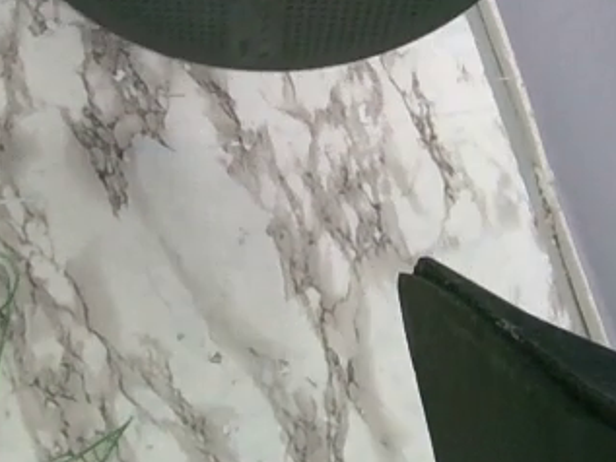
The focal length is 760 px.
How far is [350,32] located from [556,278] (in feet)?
1.174

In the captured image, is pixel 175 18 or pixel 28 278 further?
pixel 28 278

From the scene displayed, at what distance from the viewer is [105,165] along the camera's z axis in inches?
17.77

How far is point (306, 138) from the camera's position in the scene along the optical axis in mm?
527

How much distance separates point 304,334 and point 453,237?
0.146 m

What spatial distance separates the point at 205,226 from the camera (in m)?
0.475

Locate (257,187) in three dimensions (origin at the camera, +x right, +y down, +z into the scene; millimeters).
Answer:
(-34, -29, 500)

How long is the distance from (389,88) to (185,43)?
277mm

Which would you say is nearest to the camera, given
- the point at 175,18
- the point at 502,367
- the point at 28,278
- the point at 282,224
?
the point at 502,367

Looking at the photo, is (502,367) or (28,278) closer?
(502,367)

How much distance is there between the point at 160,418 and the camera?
1.422 feet

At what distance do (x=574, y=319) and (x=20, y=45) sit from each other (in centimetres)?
44.6

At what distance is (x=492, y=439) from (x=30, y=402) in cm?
34.5

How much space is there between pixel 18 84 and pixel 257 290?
19.4 centimetres

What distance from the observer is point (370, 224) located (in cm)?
53.7

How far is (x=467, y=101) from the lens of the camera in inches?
24.02

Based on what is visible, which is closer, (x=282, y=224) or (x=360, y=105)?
(x=282, y=224)

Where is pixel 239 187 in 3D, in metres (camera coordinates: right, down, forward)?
(-0.045, -0.029, 0.493)

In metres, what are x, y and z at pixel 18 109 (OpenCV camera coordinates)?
(-0.172, -0.072, 0.432)

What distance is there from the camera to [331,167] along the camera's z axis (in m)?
0.532

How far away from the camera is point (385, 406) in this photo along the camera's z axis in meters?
0.508

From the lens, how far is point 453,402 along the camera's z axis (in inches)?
4.93

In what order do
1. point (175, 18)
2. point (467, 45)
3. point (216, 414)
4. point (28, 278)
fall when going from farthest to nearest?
point (467, 45), point (216, 414), point (28, 278), point (175, 18)
